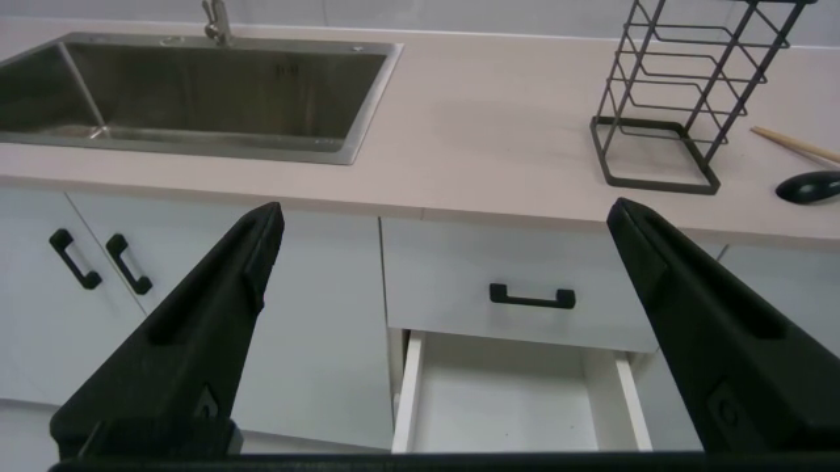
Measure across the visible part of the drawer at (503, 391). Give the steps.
Actual size ≈ 32.4 cm
Endpoints: (400, 392), (635, 391)
Size in pixels = √((635 − 400)² + (392 − 391)²) = 235 px
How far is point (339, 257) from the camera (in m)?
0.52
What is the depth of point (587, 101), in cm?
63.7
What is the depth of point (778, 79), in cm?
74.0
